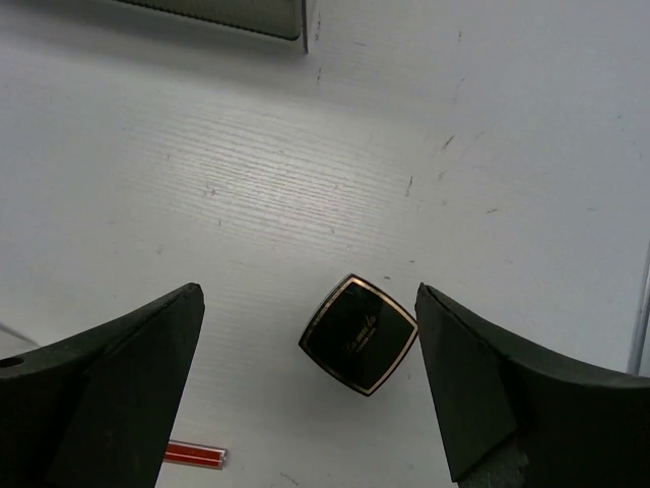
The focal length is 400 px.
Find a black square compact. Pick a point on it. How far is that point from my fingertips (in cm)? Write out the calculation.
Where the fingertips would meet: at (308, 294), depth ~ 14.9 cm
Black square compact: at (358, 333), depth ~ 27.1 cm
Ahead = object depth - fingertip depth = 27.1 - 14.9 = 12.2 cm
Right of the fingertips ~ 2.9 cm
Down from the fingertips ~ 4.0 cm
Distance = sqrt(ahead**2 + right**2 + down**2) = sqrt(12.2**2 + 2.9**2 + 4.0**2) = 13.2 cm
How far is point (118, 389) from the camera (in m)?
0.089
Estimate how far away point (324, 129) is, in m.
0.291
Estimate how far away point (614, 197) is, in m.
0.298
